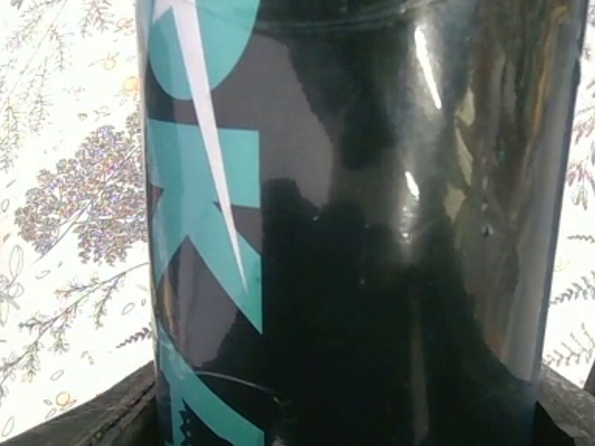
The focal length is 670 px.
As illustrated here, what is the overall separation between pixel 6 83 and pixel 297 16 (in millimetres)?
445

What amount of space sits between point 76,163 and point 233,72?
37.7cm

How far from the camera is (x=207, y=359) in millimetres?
87

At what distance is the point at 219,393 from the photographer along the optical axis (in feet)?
0.288

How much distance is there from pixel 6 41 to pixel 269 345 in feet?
1.534

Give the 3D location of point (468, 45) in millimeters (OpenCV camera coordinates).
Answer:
(19, -19, 74)

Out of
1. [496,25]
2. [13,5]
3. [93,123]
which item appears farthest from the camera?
[13,5]

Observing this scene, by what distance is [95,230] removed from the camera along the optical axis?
40.7 cm

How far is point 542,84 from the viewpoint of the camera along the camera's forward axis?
0.257 feet

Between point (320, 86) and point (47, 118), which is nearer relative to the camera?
point (320, 86)

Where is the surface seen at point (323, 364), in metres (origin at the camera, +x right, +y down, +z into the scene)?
(0.003, 0.018, 0.082)

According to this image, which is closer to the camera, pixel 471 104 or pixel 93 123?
pixel 471 104

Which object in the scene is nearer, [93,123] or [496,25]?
[496,25]

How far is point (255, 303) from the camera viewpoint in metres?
0.082

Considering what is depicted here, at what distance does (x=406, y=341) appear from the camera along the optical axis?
3.17 inches

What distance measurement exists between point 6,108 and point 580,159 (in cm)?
36.1

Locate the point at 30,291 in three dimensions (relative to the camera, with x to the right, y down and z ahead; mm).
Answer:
(-153, 40, 398)

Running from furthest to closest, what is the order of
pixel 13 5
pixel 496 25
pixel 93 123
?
pixel 13 5 > pixel 93 123 > pixel 496 25

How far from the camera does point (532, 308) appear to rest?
0.289 feet

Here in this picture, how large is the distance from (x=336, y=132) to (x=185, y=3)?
22 millimetres

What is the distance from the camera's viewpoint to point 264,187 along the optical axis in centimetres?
7.8

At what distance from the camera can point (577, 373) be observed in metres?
0.317

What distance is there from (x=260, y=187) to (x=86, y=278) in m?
0.339
